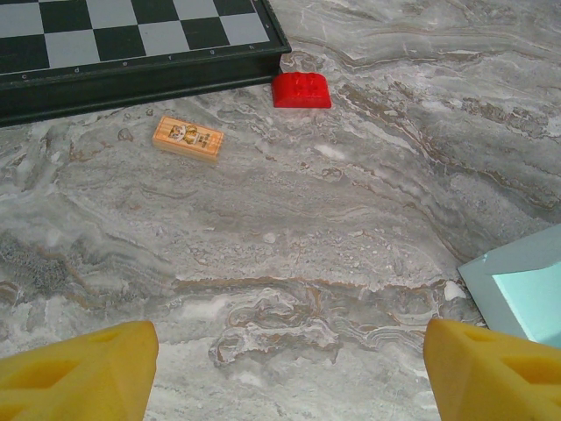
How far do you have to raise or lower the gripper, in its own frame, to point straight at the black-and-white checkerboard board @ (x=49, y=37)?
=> 0.081 metres up
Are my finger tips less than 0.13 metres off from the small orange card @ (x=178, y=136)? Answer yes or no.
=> no
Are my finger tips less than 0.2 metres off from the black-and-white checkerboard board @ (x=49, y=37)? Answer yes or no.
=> no
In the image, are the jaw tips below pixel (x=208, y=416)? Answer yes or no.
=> no
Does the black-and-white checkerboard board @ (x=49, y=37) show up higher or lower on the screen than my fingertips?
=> higher
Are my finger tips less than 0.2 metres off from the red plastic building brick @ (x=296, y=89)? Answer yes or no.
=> no
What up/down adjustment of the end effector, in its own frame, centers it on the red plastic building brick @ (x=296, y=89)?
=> 0.031 metres up
